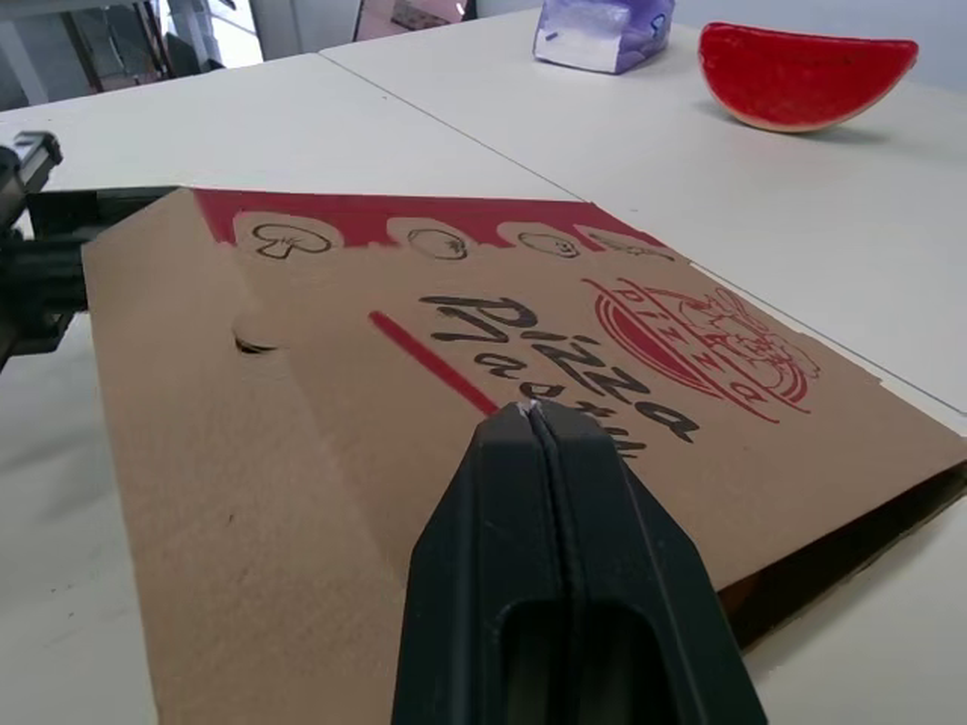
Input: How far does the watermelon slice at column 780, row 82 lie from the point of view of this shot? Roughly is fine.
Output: 41 cm.
